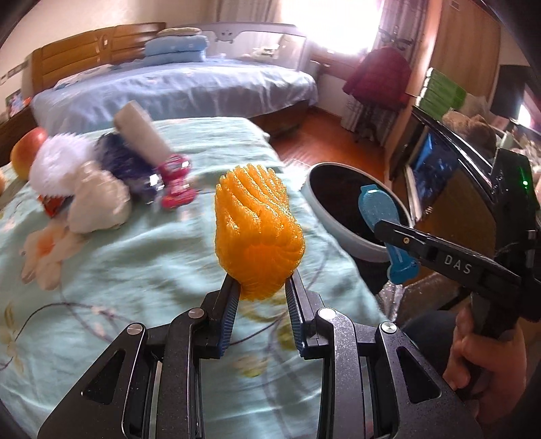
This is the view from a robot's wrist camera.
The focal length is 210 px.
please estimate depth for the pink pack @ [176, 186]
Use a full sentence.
The pink pack @ [176, 186] appears at a camera distance of 20.5cm.

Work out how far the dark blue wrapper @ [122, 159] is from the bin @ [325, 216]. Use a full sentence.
Between the dark blue wrapper @ [122, 159] and the bin @ [325, 216], the distance is 24.3cm.

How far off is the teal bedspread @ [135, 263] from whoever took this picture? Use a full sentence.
The teal bedspread @ [135, 263] has a depth from the camera of 14.8cm.

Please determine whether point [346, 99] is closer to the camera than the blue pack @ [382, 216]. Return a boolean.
false

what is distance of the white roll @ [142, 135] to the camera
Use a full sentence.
The z-distance from the camera to the white roll @ [142, 135] is 17.5cm.

